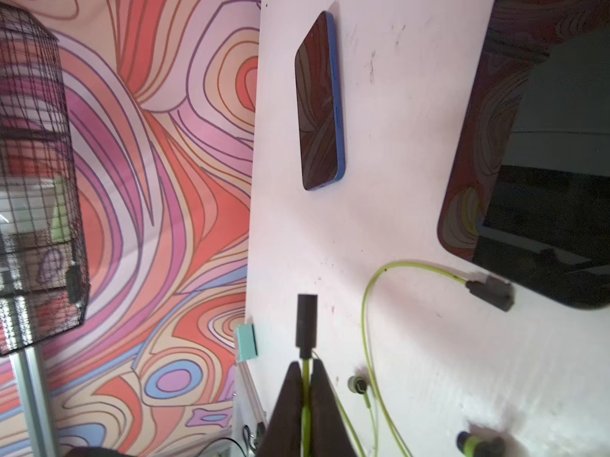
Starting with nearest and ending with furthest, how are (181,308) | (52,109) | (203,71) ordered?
(52,109), (203,71), (181,308)

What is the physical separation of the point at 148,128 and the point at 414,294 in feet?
1.611

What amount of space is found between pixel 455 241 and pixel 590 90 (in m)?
0.075

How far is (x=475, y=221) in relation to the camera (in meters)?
0.131

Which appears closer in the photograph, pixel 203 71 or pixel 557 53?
pixel 557 53

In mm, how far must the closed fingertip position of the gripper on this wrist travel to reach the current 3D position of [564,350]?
107

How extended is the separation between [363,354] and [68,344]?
1.865 feet

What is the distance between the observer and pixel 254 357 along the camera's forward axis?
0.485 meters

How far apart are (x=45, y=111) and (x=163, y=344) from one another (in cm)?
44.4

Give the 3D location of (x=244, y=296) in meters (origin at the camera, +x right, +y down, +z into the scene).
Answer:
(-0.148, 0.155, 0.627)

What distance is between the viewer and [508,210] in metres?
0.117

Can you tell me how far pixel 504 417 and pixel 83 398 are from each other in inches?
28.11

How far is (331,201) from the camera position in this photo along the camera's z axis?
0.849 feet

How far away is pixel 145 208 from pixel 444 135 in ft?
1.651

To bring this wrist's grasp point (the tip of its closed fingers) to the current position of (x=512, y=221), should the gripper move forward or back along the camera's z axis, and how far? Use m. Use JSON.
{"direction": "forward", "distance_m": 0.021}

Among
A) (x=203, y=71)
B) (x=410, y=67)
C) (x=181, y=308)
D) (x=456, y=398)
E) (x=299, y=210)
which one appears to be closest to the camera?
(x=456, y=398)

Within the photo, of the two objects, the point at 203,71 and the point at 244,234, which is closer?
the point at 203,71

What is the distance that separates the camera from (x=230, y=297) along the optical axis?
0.607 meters

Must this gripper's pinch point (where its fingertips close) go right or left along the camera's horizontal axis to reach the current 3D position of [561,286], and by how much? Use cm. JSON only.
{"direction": "right", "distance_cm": 10.2}

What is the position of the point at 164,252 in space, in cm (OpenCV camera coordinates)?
(-28.1, 4.5, 51.5)

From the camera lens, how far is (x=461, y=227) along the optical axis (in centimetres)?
13.7

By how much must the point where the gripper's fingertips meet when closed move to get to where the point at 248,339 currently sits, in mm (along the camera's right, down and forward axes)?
(-110, 146, 396)

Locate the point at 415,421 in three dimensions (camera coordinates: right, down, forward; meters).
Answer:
(0.075, 0.122, 0.172)

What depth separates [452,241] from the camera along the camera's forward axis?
14.2 centimetres

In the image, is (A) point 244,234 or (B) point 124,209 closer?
(B) point 124,209

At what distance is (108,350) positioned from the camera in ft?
1.700

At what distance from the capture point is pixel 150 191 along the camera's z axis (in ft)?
1.567
